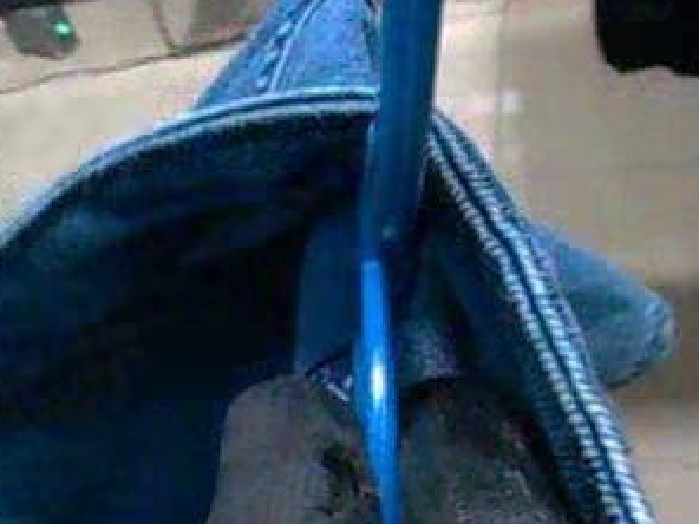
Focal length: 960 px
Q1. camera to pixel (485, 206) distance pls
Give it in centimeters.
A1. 8 cm

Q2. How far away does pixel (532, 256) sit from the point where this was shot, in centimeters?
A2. 8 cm

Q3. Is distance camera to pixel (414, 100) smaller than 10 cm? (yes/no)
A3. yes

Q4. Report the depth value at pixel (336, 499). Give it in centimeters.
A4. 7 cm

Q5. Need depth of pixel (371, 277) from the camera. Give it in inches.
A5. 4 in

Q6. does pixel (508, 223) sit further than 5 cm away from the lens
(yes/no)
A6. yes

